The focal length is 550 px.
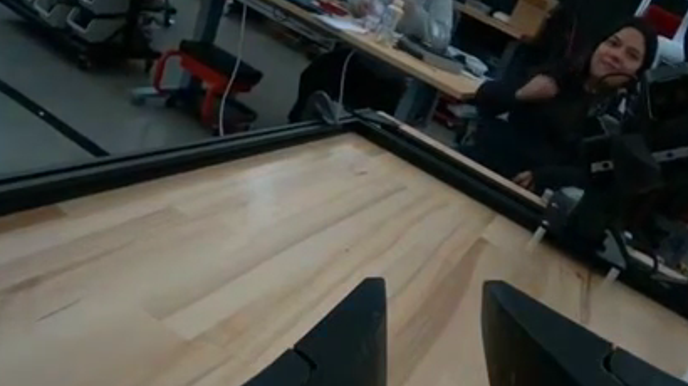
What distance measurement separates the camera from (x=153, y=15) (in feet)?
11.403

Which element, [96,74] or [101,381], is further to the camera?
[96,74]

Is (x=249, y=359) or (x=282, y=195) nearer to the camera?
(x=249, y=359)

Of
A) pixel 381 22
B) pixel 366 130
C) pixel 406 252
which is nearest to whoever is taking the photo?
pixel 406 252

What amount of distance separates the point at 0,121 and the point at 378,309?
2.534 m

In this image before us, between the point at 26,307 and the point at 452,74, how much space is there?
2.104m

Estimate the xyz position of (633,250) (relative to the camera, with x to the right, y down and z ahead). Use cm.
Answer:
(40.1, 8.0, 71.9)

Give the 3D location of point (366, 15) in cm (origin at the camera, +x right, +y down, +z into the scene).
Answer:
(10.9, -81.6, 254.0)

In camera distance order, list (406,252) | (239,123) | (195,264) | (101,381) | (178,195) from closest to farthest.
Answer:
(101,381) → (195,264) → (178,195) → (406,252) → (239,123)

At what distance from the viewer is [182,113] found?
294.4 centimetres

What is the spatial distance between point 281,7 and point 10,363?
89.06 inches

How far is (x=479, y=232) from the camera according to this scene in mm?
665

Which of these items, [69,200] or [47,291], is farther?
[69,200]

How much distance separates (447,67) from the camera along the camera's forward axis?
2300 mm

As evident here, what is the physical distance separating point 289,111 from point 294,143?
2.534 meters

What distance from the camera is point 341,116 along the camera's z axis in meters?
0.814

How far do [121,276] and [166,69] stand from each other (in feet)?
9.422

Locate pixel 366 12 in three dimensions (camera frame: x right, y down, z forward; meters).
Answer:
(0.109, -0.834, 2.546)

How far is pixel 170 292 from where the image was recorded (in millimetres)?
364

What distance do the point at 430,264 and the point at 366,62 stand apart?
216.8cm

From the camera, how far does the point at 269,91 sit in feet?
11.199

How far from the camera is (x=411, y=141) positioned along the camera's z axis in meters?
0.846

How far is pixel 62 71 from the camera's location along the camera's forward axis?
285.8cm
